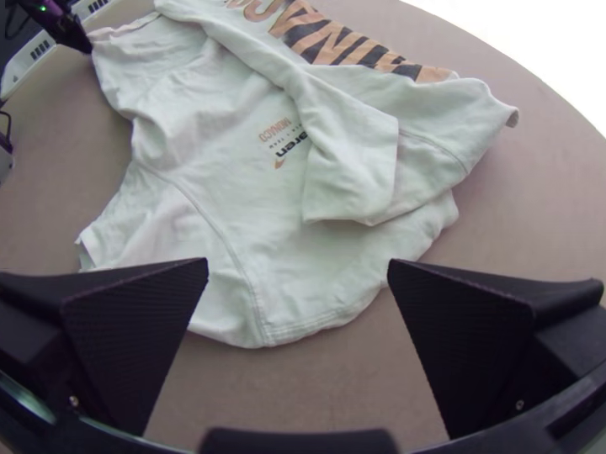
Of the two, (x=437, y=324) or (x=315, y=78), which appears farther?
(x=315, y=78)

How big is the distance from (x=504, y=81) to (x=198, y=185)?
0.419 metres

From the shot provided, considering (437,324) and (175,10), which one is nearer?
(437,324)

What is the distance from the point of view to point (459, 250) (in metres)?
0.226

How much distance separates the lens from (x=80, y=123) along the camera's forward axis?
0.976 feet

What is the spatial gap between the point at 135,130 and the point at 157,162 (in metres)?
0.045

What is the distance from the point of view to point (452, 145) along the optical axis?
206 mm

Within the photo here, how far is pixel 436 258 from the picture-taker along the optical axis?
22.5cm

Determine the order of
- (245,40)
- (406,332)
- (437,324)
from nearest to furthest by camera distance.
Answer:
1. (437,324)
2. (406,332)
3. (245,40)

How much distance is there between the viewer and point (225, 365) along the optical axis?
203 millimetres

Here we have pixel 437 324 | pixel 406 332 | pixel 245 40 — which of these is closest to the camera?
pixel 437 324

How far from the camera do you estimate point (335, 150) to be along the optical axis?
216mm

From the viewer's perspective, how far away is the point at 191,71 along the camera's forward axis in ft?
0.922

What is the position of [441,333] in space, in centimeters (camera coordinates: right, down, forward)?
(3.9, 3.1, 7.2)

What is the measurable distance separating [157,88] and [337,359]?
1.051ft

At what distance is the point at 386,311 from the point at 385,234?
6.0 centimetres

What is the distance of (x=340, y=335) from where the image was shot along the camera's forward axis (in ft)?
0.686

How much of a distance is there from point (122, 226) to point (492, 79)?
473 mm

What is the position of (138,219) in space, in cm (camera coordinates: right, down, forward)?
(-14.0, -0.3, 21.8)

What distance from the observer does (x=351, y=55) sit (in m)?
0.298

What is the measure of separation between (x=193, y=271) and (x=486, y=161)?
291 mm

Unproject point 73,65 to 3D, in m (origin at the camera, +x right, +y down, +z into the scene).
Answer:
(-0.444, -0.291, 0.355)
